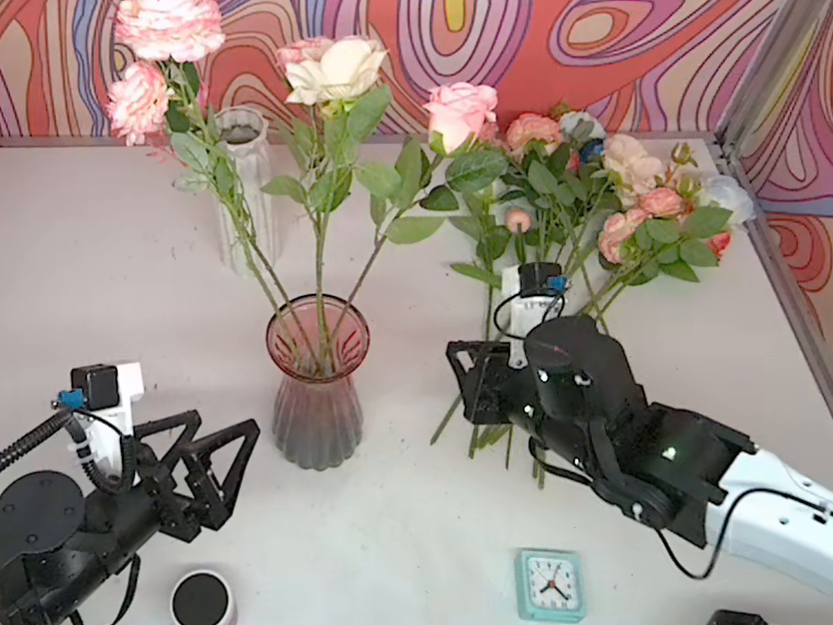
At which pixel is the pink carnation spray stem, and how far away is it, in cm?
(160, 29), 57.9 cm
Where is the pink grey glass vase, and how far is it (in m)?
(317, 343), 0.808 m
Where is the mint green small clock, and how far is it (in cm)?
(551, 583), 80.6 cm
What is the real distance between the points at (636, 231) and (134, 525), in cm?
75.2
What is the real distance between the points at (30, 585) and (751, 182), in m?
1.175
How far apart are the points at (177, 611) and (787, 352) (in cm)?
79.9
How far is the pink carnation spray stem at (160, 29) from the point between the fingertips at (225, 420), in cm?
33.3
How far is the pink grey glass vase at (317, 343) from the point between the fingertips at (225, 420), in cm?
14.6
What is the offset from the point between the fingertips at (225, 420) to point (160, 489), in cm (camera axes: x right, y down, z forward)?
-3.6, 2.4, -10.3
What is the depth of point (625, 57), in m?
1.184
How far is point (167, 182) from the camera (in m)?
0.685
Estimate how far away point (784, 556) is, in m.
0.515
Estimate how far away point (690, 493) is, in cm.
54.3
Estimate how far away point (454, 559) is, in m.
0.840
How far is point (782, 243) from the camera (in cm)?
117.8
